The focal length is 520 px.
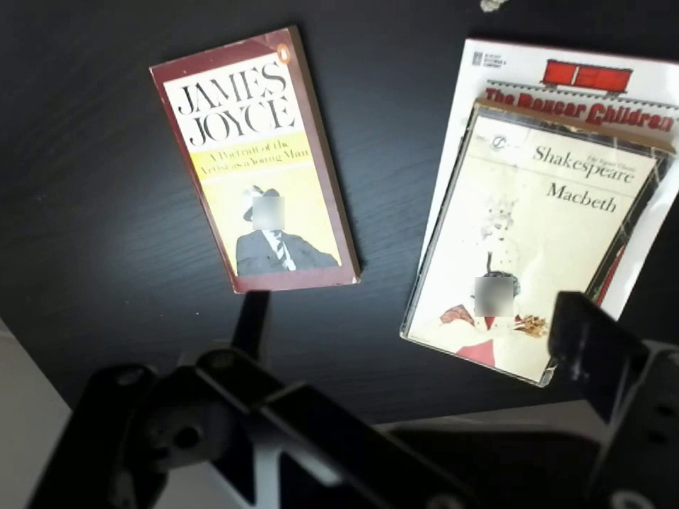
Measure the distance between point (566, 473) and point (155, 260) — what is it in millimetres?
409

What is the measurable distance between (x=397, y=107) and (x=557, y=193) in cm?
11.0

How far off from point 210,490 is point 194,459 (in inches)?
26.41

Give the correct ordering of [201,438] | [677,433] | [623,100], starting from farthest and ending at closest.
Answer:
[623,100] > [201,438] > [677,433]

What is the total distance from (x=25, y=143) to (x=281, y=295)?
247 mm

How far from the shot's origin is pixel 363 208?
37.5cm

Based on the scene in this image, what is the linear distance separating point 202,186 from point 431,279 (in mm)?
179

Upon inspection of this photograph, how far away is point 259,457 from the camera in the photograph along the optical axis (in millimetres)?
96

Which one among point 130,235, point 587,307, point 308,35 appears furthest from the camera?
point 130,235

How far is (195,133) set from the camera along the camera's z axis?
0.36m

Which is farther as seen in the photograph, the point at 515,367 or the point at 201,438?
the point at 515,367

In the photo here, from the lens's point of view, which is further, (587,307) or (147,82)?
(147,82)

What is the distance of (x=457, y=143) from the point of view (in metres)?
0.33

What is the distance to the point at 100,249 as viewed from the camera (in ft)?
1.49

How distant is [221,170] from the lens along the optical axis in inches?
14.57

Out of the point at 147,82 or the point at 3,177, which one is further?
the point at 3,177

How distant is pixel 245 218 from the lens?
15.13 inches

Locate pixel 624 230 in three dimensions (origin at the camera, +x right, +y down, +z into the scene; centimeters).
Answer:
(16.5, -1.4, 31.1)

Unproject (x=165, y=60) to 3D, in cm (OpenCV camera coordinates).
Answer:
(-12.1, -13.5, 35.6)

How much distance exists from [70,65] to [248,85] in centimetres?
14.8

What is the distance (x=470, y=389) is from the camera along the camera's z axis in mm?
436

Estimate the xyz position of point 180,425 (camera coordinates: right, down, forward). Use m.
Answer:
(-0.035, 0.037, 0.111)

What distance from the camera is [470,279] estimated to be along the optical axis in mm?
352
